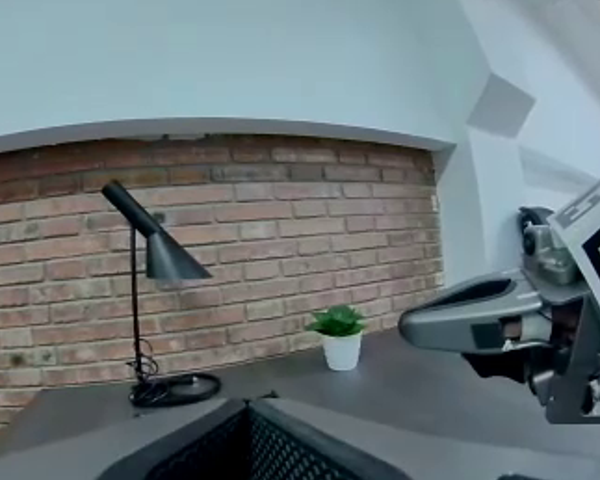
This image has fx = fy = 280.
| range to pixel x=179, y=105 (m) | 0.627 |
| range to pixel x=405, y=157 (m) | 1.116 |
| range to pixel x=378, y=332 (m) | 0.988 |
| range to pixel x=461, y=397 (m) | 0.504 |
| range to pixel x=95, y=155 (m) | 0.650 |
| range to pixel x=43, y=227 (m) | 0.577 |
